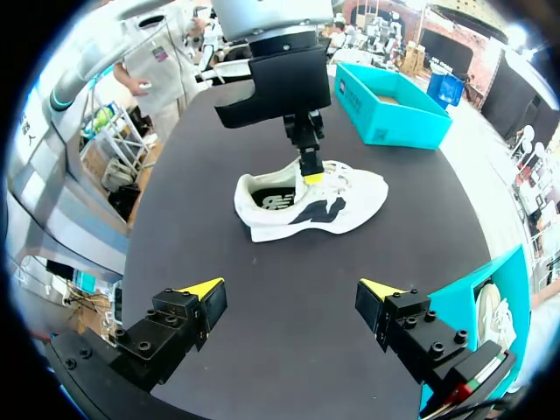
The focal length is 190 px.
Point (434, 178) appears at a camera distance of 405 mm.
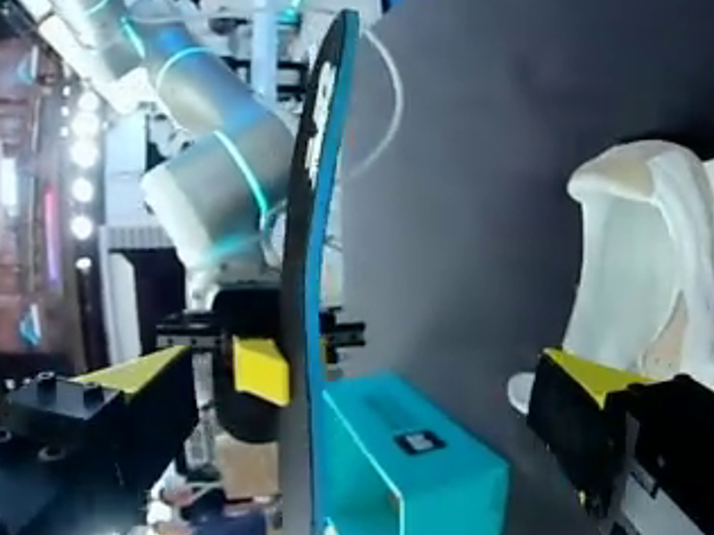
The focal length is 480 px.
Point (382, 332) appears at a camera distance of 893 mm.
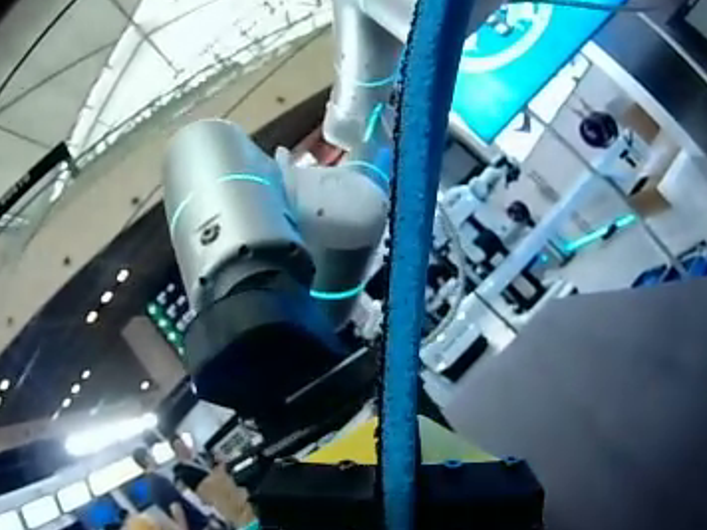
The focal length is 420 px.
Point (80, 314) appears at a camera distance of 6185 mm.
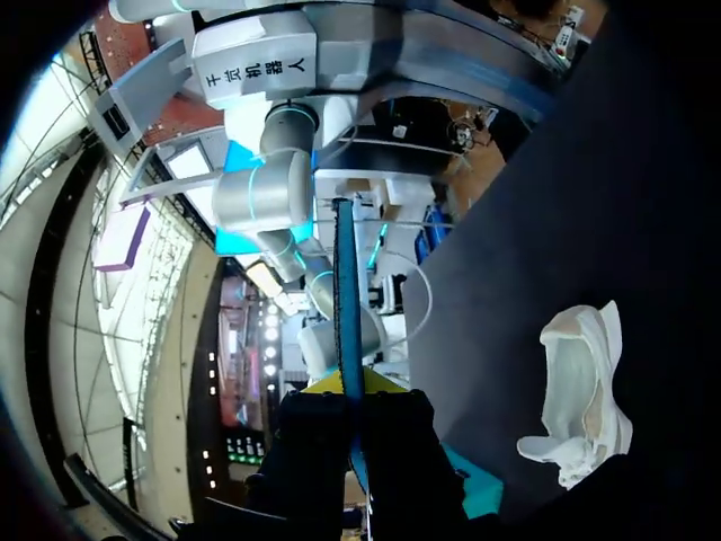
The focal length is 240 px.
Point (466, 282) appears at a camera distance of 556 mm.
